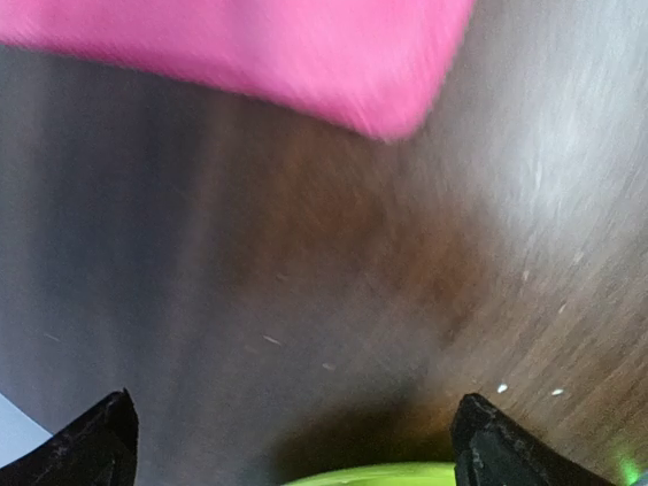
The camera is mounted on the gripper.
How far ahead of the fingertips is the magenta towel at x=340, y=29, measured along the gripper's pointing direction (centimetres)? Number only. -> 2.7
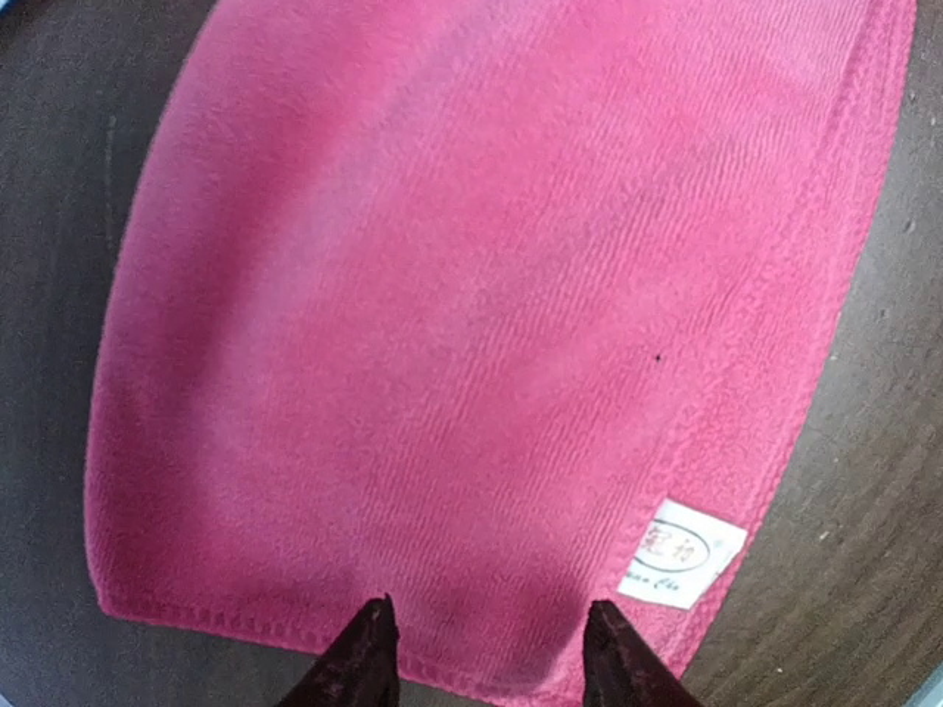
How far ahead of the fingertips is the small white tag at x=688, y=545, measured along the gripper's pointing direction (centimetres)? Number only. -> 1.4
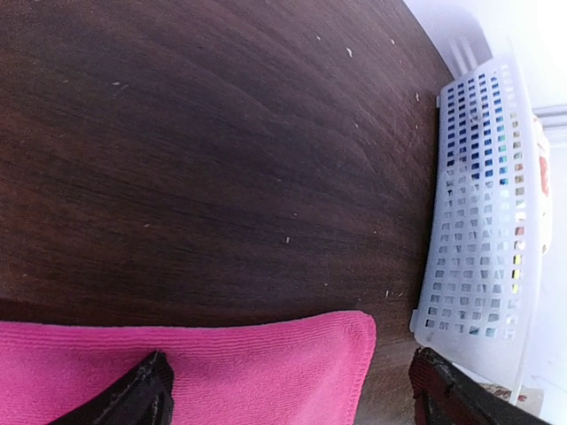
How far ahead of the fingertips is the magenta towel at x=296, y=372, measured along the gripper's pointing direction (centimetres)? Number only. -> 2.8
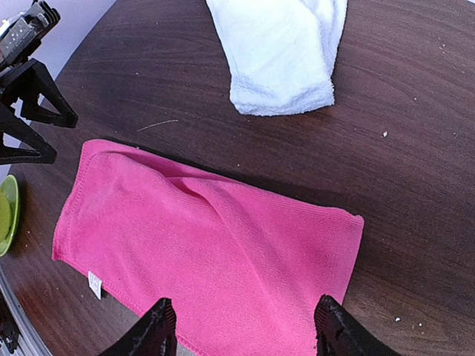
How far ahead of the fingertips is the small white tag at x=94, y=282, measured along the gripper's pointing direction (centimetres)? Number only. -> 9.1
